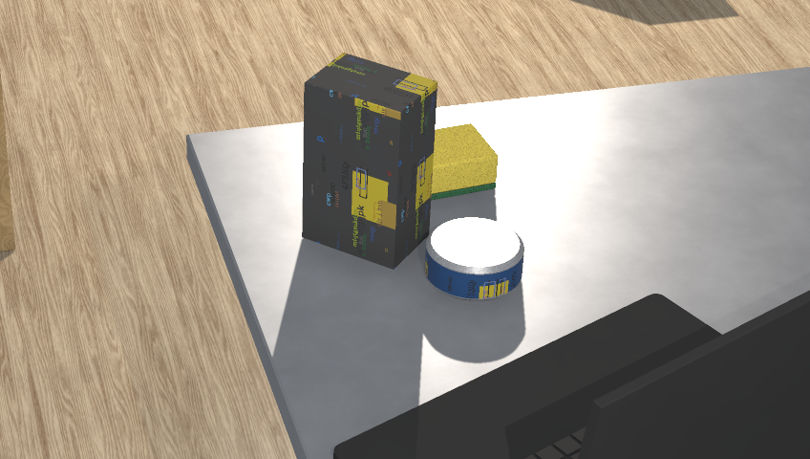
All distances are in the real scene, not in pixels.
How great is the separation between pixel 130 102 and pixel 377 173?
192.2 cm

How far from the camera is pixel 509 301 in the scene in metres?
1.673

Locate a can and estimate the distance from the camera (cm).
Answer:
(474,258), 166.3 cm

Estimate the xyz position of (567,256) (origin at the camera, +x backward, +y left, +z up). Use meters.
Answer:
(-1.733, -0.144, -0.024)

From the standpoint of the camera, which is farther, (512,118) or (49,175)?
(49,175)

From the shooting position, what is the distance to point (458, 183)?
180.2 centimetres

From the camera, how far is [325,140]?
1.673 m

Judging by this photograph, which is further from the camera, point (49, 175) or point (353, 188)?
point (49, 175)

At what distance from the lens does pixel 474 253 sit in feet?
5.475

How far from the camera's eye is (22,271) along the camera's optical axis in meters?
3.066

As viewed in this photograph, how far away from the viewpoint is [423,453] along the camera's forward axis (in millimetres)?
1482

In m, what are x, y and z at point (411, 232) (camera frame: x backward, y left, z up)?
(-1.714, -0.005, -0.003)

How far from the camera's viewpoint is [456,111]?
1940 millimetres

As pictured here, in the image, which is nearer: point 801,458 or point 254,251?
point 801,458

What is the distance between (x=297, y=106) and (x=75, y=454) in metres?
1.017

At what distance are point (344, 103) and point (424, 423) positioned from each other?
0.294 metres

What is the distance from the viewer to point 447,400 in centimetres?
153.7

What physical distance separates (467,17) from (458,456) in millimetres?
2440
